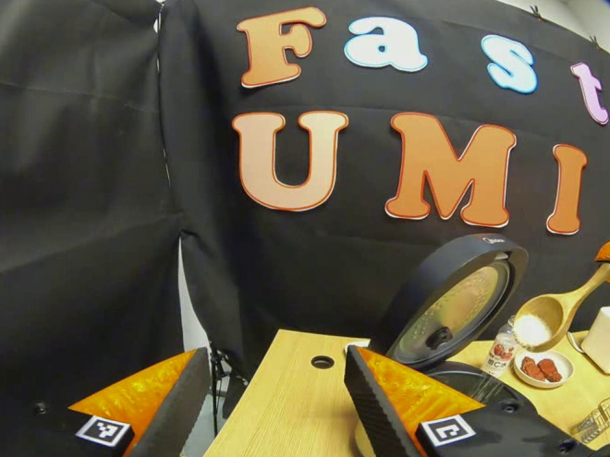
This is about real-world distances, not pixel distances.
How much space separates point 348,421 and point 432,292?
0.38 metres

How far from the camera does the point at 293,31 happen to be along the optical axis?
0.71 meters

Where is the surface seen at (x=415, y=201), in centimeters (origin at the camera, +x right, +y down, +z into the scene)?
(29.6, -8.1, 74.7)

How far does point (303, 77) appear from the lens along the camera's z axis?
739 mm

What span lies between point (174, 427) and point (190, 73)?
3.415 feet

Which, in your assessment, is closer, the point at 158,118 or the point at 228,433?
the point at 228,433

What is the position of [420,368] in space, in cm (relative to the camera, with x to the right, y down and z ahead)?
(18.7, 24.5, 38.8)

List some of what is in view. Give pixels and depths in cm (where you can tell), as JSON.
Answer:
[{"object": "wooden spoon", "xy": [541, 324]}, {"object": "lid", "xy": [453, 308], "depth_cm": 35.0}, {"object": "rice cooker", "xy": [471, 381], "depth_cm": 35.9}]

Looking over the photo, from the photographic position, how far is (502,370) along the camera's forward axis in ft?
1.65

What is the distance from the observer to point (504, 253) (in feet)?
0.95

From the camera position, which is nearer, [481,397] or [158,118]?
[481,397]

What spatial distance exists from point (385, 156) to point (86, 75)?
0.82 metres

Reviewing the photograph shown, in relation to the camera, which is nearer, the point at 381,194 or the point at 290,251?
the point at 381,194

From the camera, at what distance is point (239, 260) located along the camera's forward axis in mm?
996

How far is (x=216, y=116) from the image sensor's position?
2.769 feet

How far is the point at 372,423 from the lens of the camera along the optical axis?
3.61 inches

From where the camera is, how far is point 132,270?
684mm

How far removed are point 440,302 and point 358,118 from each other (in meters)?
0.60
